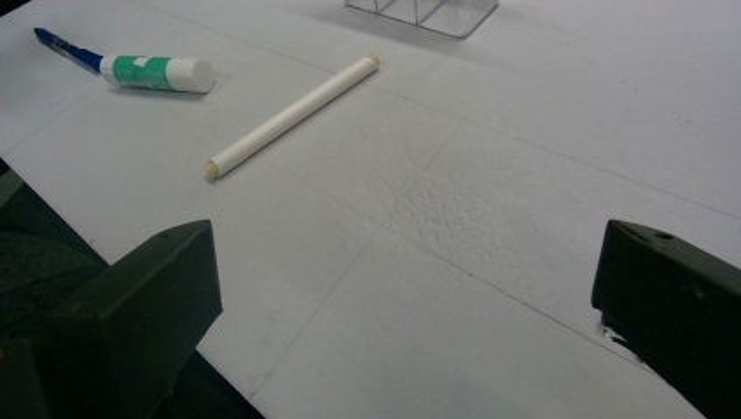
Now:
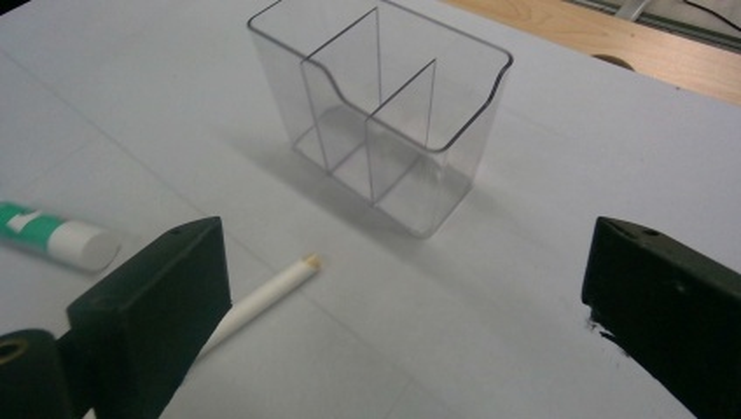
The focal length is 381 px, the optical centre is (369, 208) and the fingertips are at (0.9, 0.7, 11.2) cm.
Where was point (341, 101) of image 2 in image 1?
out of view
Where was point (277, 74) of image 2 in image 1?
out of view
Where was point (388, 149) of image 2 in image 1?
out of view
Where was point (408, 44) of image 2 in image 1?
out of view
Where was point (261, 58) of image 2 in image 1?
out of view
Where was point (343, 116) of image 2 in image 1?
out of view
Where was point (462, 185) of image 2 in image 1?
[489, 5]
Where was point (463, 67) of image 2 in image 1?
out of view
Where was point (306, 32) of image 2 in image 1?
out of view
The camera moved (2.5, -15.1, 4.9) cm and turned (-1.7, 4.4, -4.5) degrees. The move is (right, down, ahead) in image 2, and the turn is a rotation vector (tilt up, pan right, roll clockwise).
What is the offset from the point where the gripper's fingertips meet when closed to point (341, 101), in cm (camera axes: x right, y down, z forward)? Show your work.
Match in image 1: out of view, so can't triangulate
Depth ≈ 20.3 cm
Right of the camera = (x − centre x) × depth ÷ focal length = (341 − 369) × 20.3 ÷ 381 = -1.5 cm
Down from the camera = (y − centre y) × depth ÷ focal length = (101 − 208) × 20.3 ÷ 381 = -5.7 cm
Offset = (right, down, depth) − fingertips = (-1.5, -5.7, 20.3) − (0.9, 0.7, 11.2) = (-2.4, -6.4, 9.1) cm
Between the fingers? no
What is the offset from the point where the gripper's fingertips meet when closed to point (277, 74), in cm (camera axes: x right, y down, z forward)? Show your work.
Match in image 1: out of view, so can't triangulate
Depth ≈ 22.9 cm
Right of the camera ≈ -5.6 cm
Down from the camera ≈ -8.2 cm
Offset = (right, down, depth) − fingertips = (-5.6, -8.2, 22.9) − (0.9, 0.7, 11.2) = (-6.5, -8.9, 11.7) cm
Between the fingers? no
